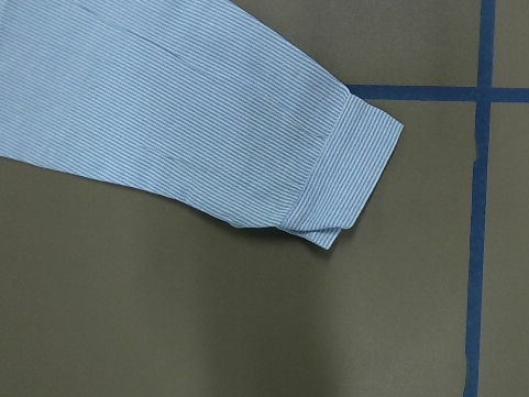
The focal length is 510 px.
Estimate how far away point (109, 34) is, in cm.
36.1
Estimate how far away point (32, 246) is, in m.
0.37
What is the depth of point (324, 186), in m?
0.35
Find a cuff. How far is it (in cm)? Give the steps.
Location: (362, 141)
Edge pixels: (309, 240), (379, 109)
Size in the image = √((379 - 309)² + (240 - 109)²) = 149 px
Actual size ≈ 10.2 cm
Distance from the camera = focal length · actual size / size in the image = 510 · 10.2 / 149 = 34.9 cm
